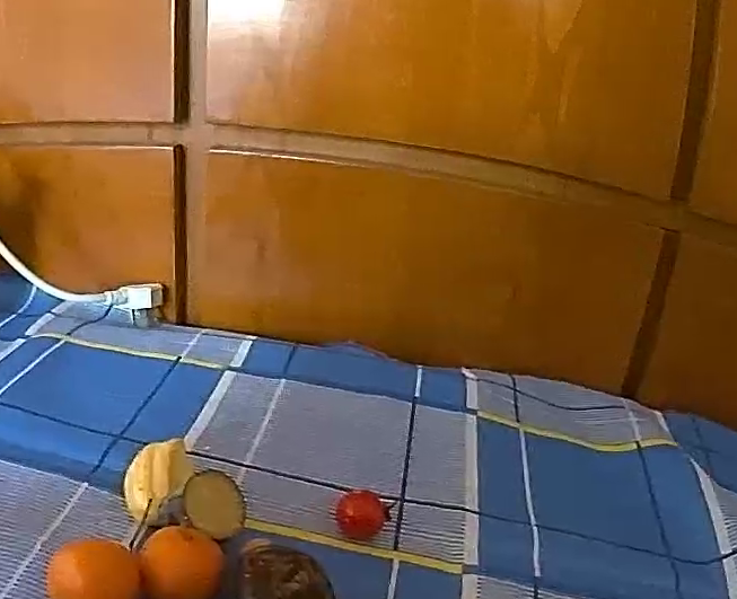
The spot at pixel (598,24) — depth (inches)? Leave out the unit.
19

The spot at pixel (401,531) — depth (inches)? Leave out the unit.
14

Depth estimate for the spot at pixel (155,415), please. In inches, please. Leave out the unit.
17

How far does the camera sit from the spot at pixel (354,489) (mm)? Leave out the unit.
388

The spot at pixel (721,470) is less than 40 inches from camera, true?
Yes.

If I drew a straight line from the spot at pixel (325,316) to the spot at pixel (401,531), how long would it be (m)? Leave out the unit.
0.24

